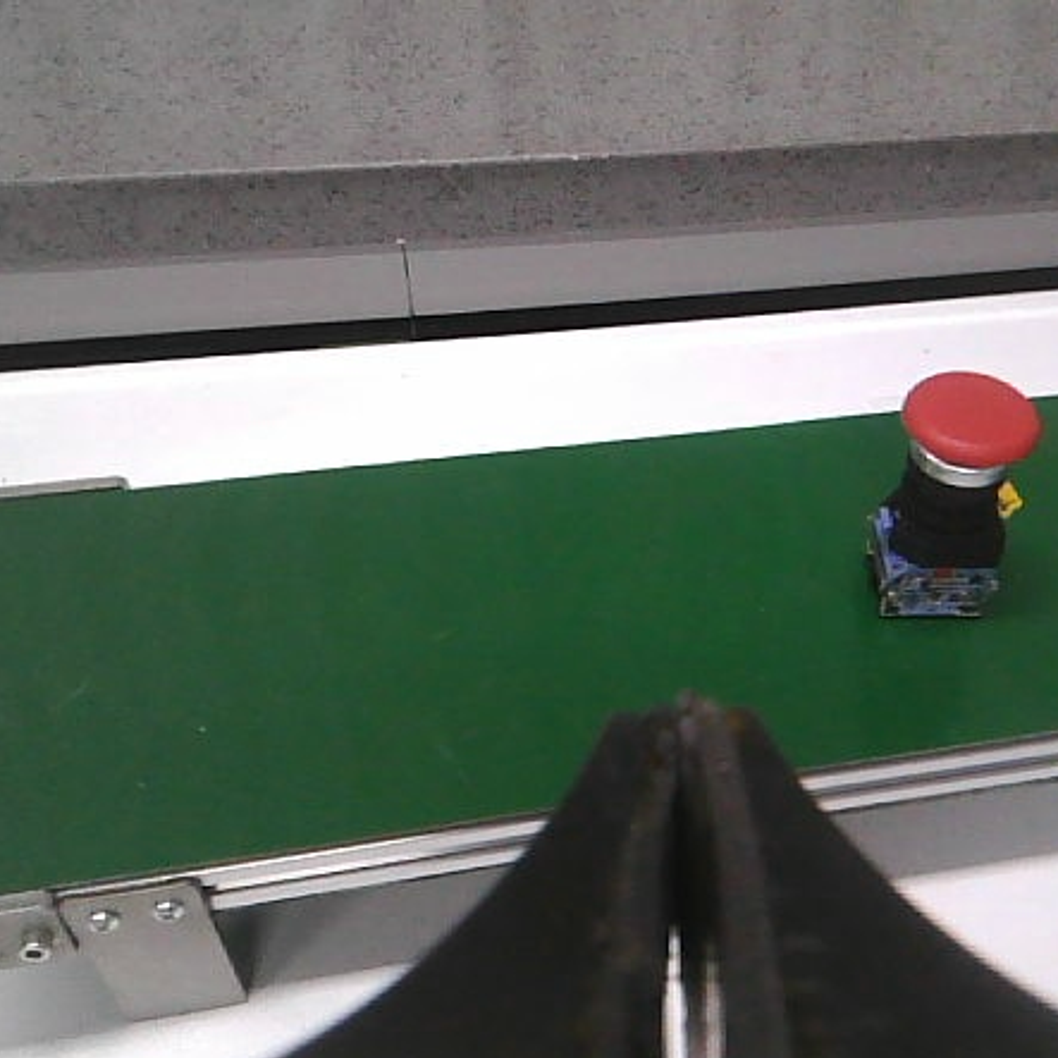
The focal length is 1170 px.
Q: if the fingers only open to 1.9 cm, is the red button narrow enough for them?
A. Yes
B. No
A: B
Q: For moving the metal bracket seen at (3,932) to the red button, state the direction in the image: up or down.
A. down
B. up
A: B
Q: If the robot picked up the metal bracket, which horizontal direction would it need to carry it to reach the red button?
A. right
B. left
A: A
